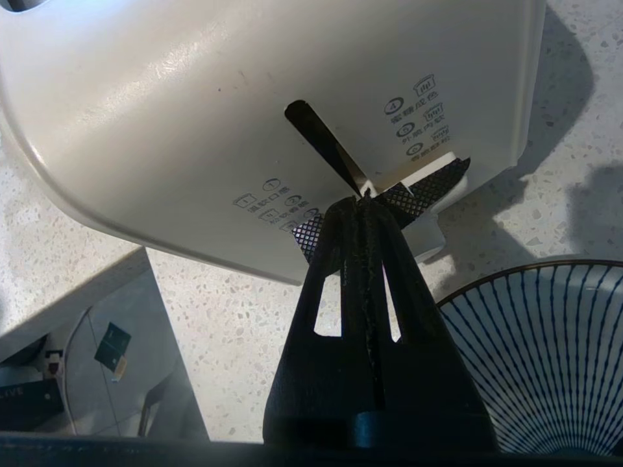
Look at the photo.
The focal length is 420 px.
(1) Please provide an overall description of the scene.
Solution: A black gripper with textured pads on its fingertips reaches towards a white protruding part on a pale appliance, which has a dark slot and printed markings. The appliance stands on a light speckled countertop beside a dish with dark blue stripes. Part of a tiled floor with some dark items is visible below the counter.
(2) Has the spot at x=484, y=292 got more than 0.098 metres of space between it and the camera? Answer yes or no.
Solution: Yes
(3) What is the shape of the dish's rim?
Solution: Round and curved
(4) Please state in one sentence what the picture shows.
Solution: The picture shows a black gripper at a white protruding part of a pale appliance on a speckled countertop, with a striped dish nearby.
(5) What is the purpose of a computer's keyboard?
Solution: A keyboard allows a user to enter text and commands into a computer.
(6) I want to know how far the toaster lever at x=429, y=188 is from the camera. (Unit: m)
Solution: 0.120 metres
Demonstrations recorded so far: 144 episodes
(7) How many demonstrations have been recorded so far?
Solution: A total of 144 episodes have been recorded so far.
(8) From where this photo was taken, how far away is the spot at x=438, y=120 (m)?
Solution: 0.105 metres
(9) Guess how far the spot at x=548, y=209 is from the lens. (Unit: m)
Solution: 0.198 metres
